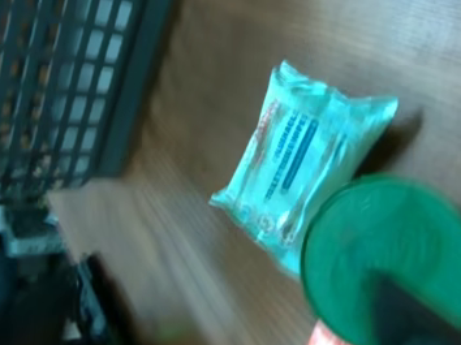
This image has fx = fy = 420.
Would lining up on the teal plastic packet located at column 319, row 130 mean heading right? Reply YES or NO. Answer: YES.
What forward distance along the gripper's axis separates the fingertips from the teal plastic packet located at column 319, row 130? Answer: 15 centimetres.
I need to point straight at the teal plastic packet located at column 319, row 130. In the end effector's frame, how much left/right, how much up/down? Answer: Right: 6 centimetres, then down: 3 centimetres.
